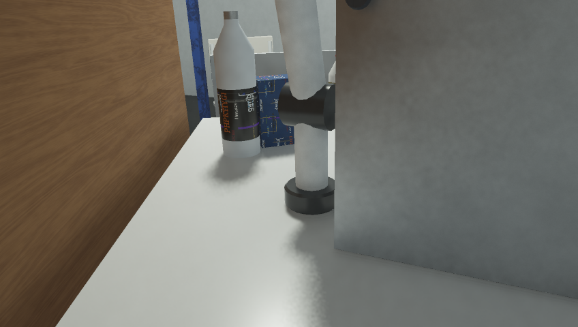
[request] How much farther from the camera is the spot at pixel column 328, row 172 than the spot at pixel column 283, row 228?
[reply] 7.8 inches
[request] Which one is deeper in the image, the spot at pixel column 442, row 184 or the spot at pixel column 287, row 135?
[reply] The spot at pixel column 287, row 135
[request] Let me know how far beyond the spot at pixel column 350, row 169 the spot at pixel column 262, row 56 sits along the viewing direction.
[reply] 39.5 inches
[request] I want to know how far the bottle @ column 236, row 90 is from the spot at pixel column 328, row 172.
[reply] 10.3 inches
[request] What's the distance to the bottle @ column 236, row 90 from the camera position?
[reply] 32.6 inches
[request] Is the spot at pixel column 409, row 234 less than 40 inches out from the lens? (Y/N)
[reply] Y
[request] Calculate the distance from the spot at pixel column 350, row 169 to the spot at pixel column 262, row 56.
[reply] 43.3 inches
